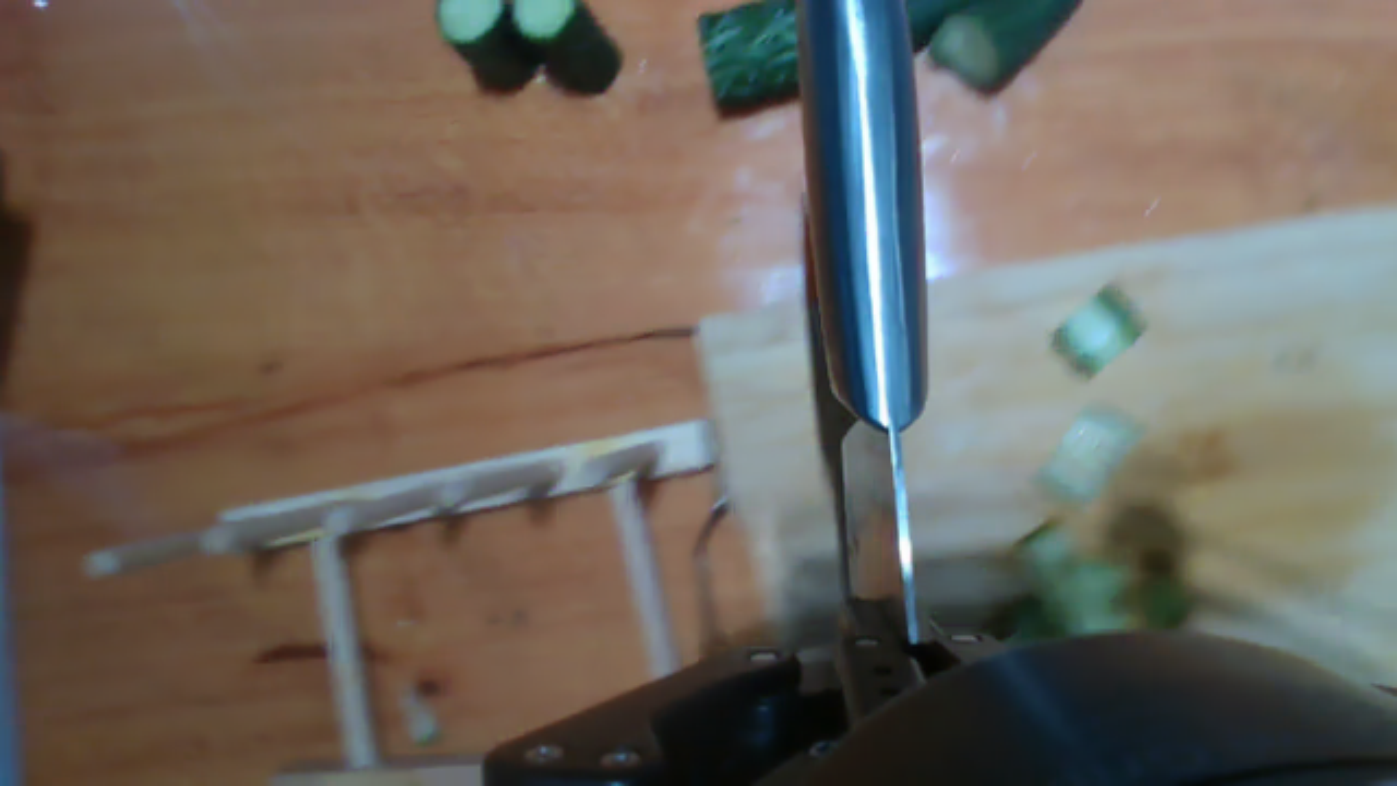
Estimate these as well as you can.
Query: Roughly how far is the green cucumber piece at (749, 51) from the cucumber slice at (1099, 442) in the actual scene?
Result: 7.8 in
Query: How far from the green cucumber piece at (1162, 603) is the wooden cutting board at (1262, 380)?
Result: 3.5 in
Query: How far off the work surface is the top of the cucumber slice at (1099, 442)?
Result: 0.7 in
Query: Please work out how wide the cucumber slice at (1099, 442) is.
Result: 0.8 in
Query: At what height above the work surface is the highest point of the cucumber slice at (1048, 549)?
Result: 0.8 in
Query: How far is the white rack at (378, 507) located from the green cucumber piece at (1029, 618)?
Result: 10.4 in
